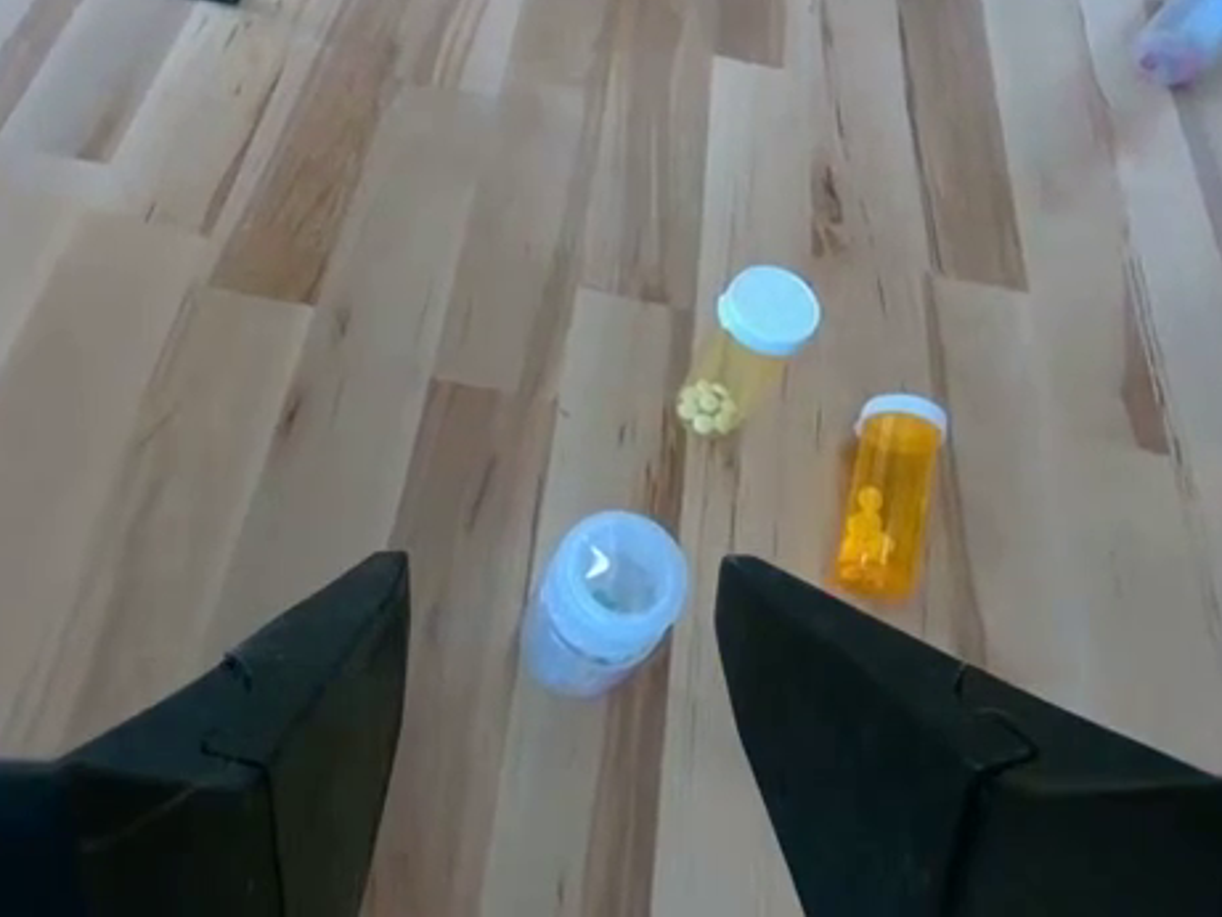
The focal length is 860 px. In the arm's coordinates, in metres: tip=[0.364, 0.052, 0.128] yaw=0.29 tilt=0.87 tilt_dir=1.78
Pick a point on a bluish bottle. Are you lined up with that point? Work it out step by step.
Bluish bottle: at (605, 600)
Where the gripper would land if lowered straight down: (491, 776)
Error right in the picture ≈ 0.022 m
Error up in the picture ≈ 0.032 m
Picture right, in the arm's axes = (cos(yaw), sin(yaw)) = (cos(0.29), sin(0.29)) = (0.958, 0.286)
Picture up, in the arm's axes = (-sin(yaw), cos(yaw)) = (-0.286, 0.958)
Move = error right × picture right + error up × picture up = 0.022 × (0.958, 0.286) + 0.032 × (-0.286, 0.958) = (0.012, 0.037) m
Goal = tip + move = (0.364, 0.052) + (0.012, 0.037) = (0.376, 0.089) m
Length of the move = √(0.012² + 0.037²) = 0.039 m
Lined up (within 0.02 m)? 0.039 ≥ 0.02, so no
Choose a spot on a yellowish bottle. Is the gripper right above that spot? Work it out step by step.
Yellowish bottle: at (746, 348)
Where the gripper would land if lowered straight down: (491, 776)
Error right in the picture ≈ 0.067 m
Error up in the picture ≈ 0.106 m
Picture right, in the arm's axes = (cos(yaw), sin(yaw)) = (cos(0.29), sin(0.29)) = (0.958, 0.286)
Picture up, in the arm's axes = (-sin(yaw), cos(yaw)) = (-0.286, 0.958)
Move = error right × picture right + error up × picture up = 0.067 × (0.958, 0.286) + 0.106 × (-0.286, 0.958) = (0.034, 0.121) m
Goal = tip + move = (0.364, 0.052) + (0.034, 0.121) = (0.398, 0.173) m
Length of the move = √(0.034² + 0.121²) = 0.126 m
Lined up (within 0.02 m)? 0.126 ≥ 0.02, so no
